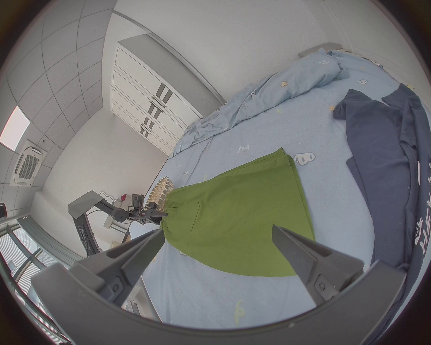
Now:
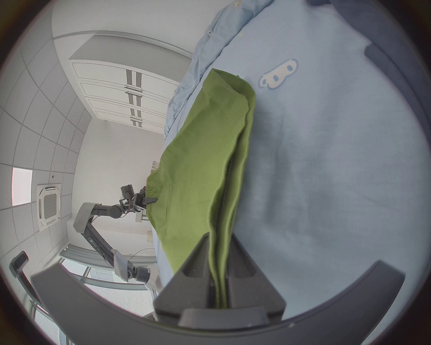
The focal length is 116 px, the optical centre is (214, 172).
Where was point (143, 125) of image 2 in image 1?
[149, 137]
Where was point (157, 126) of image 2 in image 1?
[163, 143]
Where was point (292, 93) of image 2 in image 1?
[310, 171]
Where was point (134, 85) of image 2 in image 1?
[161, 99]
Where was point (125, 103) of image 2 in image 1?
[144, 110]
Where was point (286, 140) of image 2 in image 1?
[305, 190]
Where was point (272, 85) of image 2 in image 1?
[300, 162]
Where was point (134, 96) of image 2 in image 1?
[155, 108]
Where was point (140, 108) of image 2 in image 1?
[155, 121]
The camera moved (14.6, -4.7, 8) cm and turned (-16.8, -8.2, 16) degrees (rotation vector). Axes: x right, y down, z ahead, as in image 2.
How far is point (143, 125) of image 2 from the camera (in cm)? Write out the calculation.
In image 1: (149, 137)
Lens distortion: too large to triangulate
Depth by eye ≈ 203.7 cm
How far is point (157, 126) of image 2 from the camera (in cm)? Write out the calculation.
In image 1: (163, 143)
Lens distortion: too large to triangulate
Depth by eye ≈ 205.2 cm
